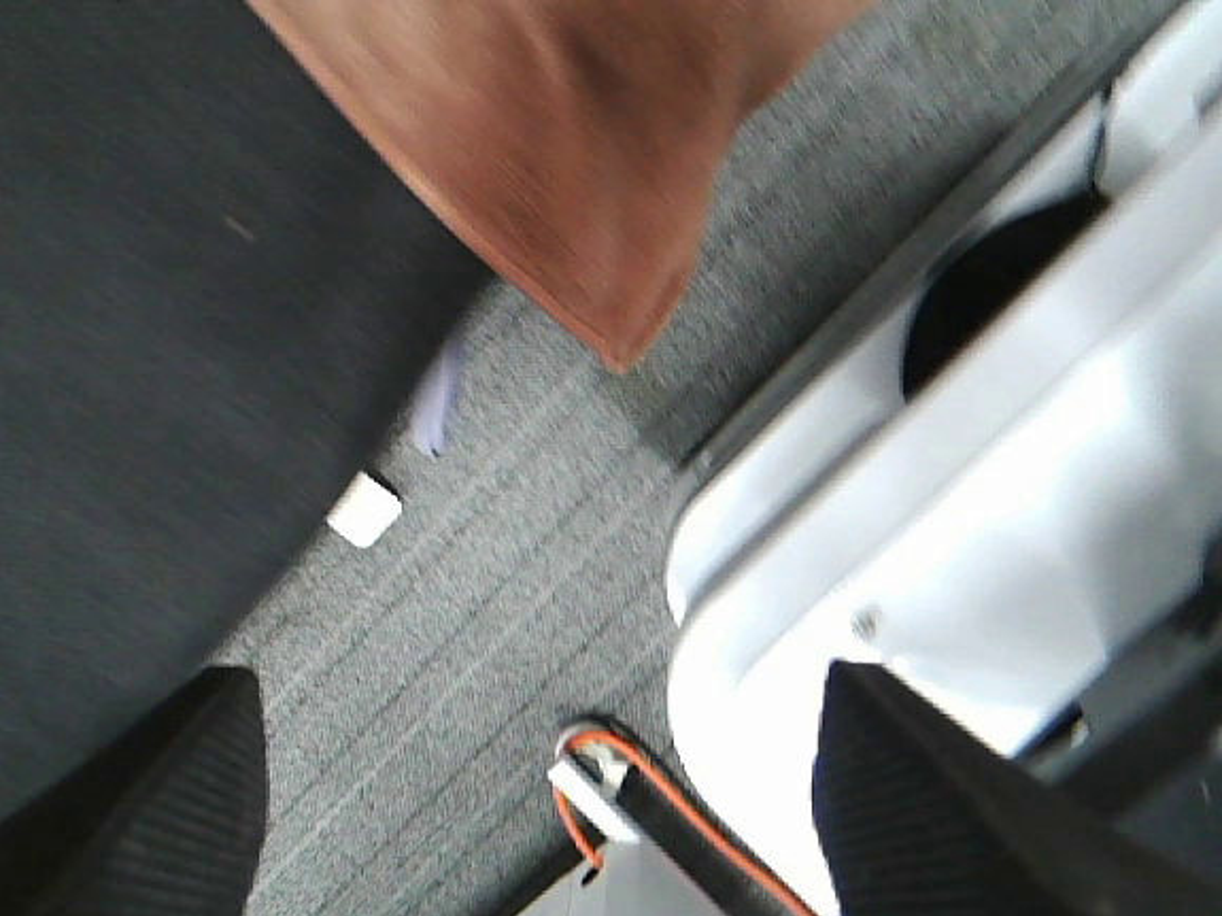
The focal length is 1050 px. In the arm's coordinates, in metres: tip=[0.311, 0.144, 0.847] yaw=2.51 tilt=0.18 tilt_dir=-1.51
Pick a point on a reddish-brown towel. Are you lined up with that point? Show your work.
Reddish-brown towel: at (564, 128)
Going straight down, the gripper lands at: (587, 494)
Gap right in the image ≈ -0.009 m
Gap up in the image ≈ 0.078 m
Image right, in the arm's axes = (cos(yaw), sin(yaw)) = (cos(2.51), sin(2.51)) = (-0.807, 0.590)
Image up, in the arm's axes = (-sin(yaw), cos(yaw)) = (-0.590, -0.807)
Move = gap right · image right + gap up · image up = -0.009 · (-0.807, 0.590) + 0.078 · (-0.590, -0.807) = (-0.039, -0.068) m
Target = tip + move = (0.311, 0.144) + (-0.039, -0.068) = (0.272, 0.076) m
Distance to move = √((-0.039)² + (-0.068)²) = 0.078 m
Lined up (within 0.02 m)? 0.078 ≥ 0.02, so no
